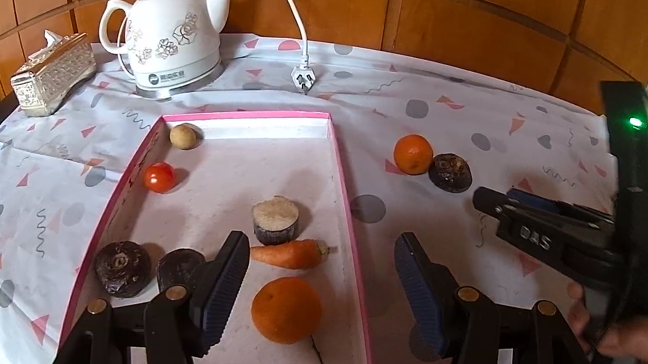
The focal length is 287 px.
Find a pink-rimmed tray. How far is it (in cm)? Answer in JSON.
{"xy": [308, 177], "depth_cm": 25.5}
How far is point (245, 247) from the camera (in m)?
0.110
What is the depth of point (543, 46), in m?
0.399
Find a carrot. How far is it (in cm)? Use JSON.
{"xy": [291, 254], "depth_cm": 17.9}
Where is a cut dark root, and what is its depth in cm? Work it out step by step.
Location: (275, 222)
Edges: (273, 197), (279, 244)
Size in the image = √((279 − 273)² + (244 − 197)²) = 47 px
Physical size ≈ 3.3 cm
Distance = focal length × physical size / size in the image = 287 × 3.3 / 47 = 20.2 cm
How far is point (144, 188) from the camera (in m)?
0.229
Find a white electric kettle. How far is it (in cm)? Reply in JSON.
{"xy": [174, 36], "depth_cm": 31.7}
